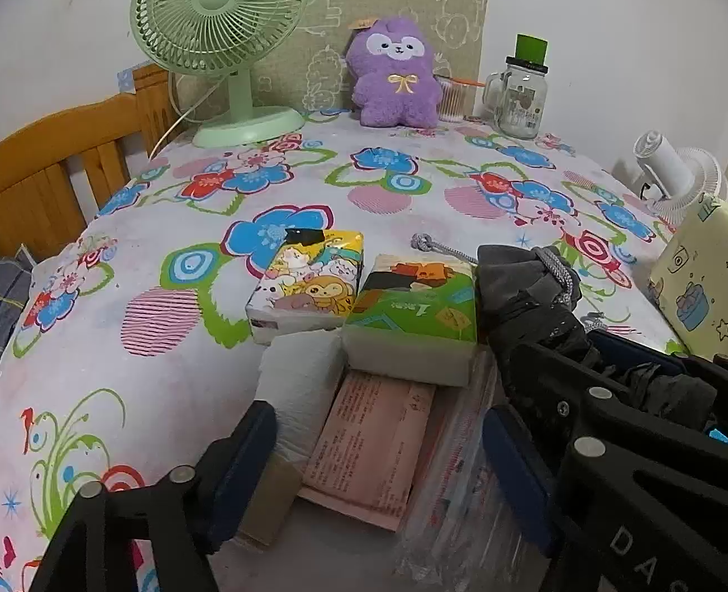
How far from the camera would you say the folded white tissue located at 301,384 is? Tell me briefly.
=> Close to 0.134 m.
How far from the camera would you say the purple plush located at 396,76 is? Tell me briefly.
=> Close to 0.436 m.
How far from the camera would you say the green tissue pack located at 413,311 is? Tell me briefly.
=> Close to 0.141 m.
How far from the camera would you say the pink printed packet located at 374,445 is? Tell me briefly.
=> Close to 0.123 m.
How far from the camera would you say point 608,110 is? Tell me briefly.
=> Close to 0.587 m.
How far from the camera would you say the cartoon tissue pack located at 312,278 is? Tell me briefly.
=> Close to 0.172 m.
